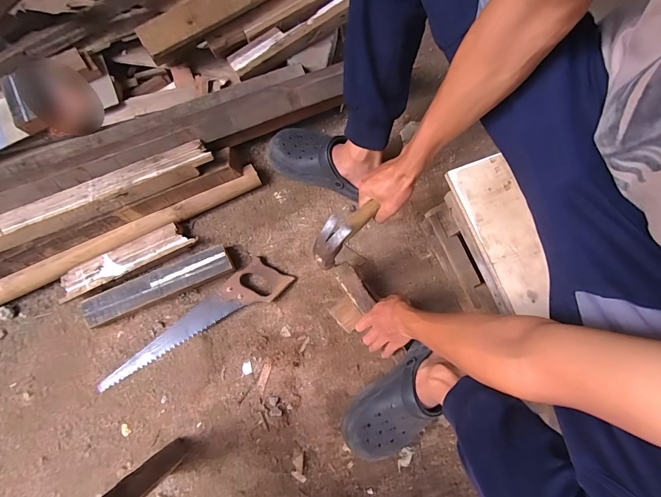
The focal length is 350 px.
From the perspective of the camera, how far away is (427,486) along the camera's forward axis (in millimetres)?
691

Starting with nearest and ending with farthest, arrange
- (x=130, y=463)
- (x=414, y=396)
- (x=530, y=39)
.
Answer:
1. (x=530, y=39)
2. (x=414, y=396)
3. (x=130, y=463)

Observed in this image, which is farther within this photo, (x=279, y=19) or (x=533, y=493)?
(x=279, y=19)

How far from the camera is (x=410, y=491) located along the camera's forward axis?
2.234 feet

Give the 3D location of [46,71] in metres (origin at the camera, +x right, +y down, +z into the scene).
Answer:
(-0.542, -0.337, 0.659)

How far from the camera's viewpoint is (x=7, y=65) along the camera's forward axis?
0.711m

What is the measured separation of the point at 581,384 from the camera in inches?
10.48

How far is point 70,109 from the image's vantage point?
70.3 centimetres

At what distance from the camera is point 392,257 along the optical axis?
77.1 cm

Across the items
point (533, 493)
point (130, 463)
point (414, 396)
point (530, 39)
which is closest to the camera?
point (533, 493)

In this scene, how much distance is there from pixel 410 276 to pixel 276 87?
19.47 inches

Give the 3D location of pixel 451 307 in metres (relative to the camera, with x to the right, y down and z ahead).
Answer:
(0.267, 0.129, 0.763)

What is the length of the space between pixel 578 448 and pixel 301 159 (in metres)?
0.626

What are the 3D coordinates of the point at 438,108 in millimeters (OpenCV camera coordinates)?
(136, -176, 435)

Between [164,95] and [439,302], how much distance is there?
0.757 metres

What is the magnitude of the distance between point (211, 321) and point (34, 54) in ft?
2.148

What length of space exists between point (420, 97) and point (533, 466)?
0.786m

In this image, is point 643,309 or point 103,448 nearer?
point 643,309

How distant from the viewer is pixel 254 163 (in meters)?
0.804

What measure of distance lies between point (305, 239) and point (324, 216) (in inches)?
2.65

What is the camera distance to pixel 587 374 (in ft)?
0.856

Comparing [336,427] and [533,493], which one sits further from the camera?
[336,427]

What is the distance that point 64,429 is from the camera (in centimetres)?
66.7
